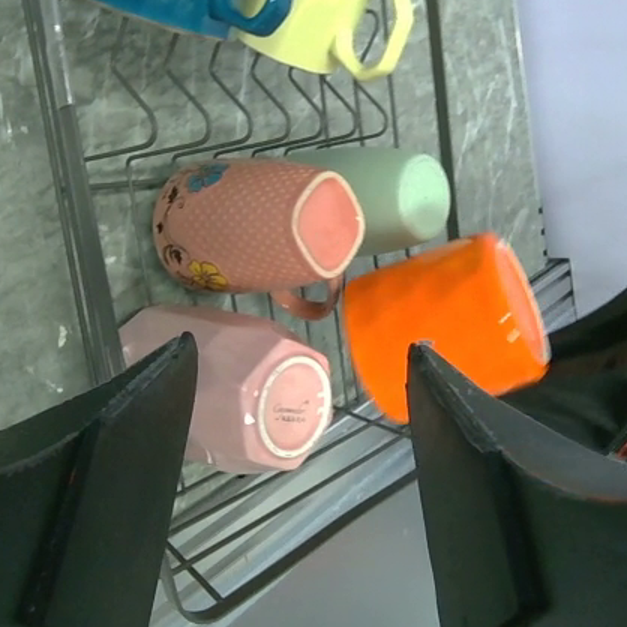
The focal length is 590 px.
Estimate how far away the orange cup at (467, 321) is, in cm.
31.5
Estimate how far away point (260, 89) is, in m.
0.42
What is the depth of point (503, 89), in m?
0.68
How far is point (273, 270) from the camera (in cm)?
30.0
